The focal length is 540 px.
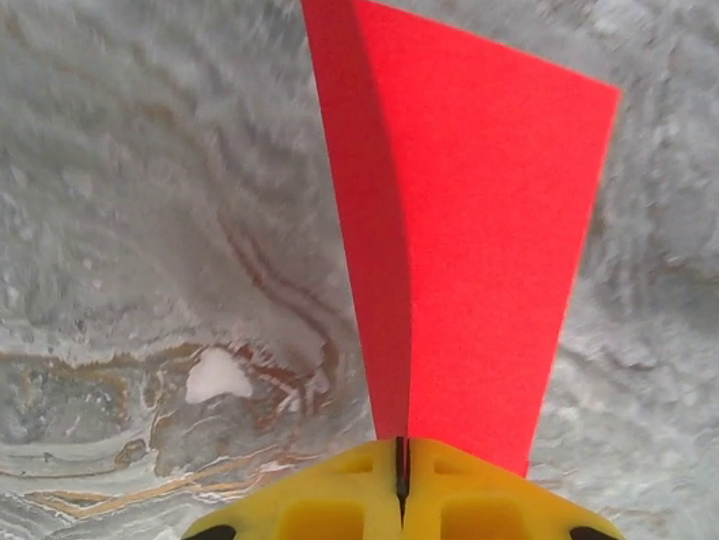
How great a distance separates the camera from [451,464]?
0.259 ft

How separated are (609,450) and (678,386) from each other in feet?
0.21

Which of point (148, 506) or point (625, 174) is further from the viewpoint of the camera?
point (625, 174)

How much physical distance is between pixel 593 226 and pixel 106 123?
0.729 feet

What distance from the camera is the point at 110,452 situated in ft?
0.55

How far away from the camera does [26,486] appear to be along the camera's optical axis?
0.16 m

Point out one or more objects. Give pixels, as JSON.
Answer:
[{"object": "plane", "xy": [476, 230]}]

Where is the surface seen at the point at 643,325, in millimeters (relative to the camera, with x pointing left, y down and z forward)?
(-153, 30, 276)

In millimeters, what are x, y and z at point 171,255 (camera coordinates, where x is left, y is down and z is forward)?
(62, -5, 181)

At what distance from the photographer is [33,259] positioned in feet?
0.54

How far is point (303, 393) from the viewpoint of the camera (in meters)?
0.20

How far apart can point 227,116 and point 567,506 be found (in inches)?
6.70

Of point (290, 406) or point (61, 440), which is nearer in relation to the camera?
point (61, 440)

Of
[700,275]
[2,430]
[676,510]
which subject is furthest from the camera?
[700,275]

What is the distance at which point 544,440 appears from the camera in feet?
0.79

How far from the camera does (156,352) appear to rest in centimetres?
17.6

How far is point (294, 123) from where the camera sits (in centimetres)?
20.4

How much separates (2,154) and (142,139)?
0.04 metres
